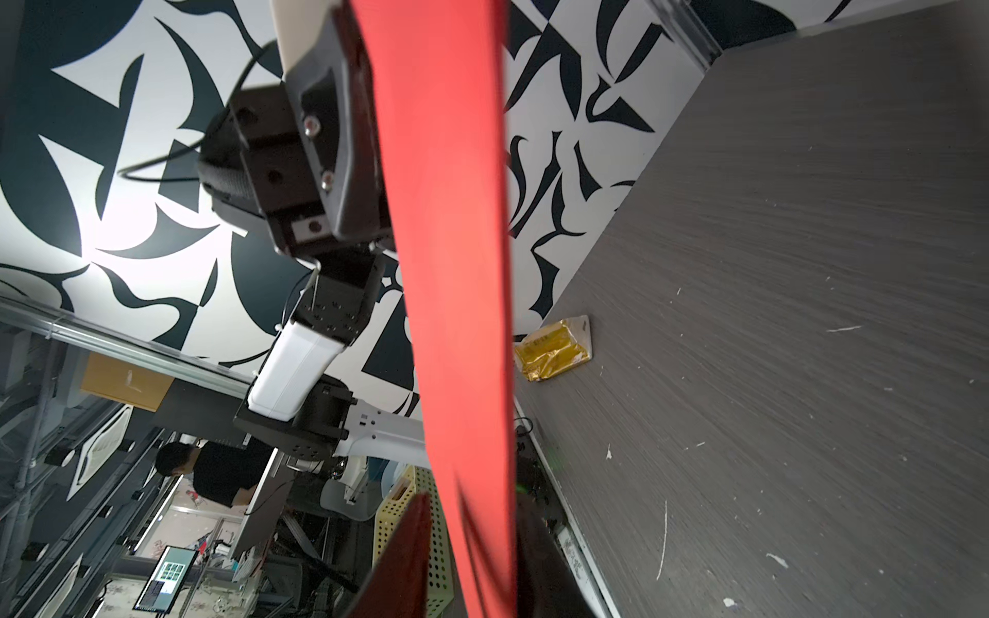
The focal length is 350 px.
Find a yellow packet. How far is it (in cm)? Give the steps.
Pixel: (555, 348)
Endpoints: (546, 326), (566, 370)
Span in pixels = √((566 - 546)² + (370 - 326)²) = 48 px
Physical span ≈ 8.4 cm
Distance = focal length · physical span / span in pixels = 350 · 8.4 / 48 = 61.2 cm
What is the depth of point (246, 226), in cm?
23.8
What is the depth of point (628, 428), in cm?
50.2
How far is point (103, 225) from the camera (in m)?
0.581
